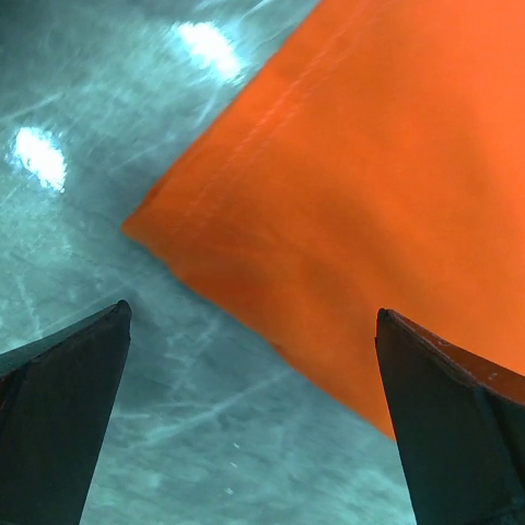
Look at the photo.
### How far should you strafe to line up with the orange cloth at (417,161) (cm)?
right 6.0

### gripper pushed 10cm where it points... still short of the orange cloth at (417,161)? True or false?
false

